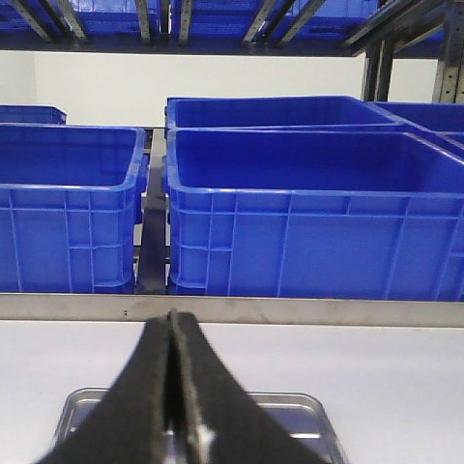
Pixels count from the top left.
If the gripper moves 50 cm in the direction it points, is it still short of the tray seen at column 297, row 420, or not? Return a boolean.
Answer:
False
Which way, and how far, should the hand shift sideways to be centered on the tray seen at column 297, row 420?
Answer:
It's 11.2 cm to the right.
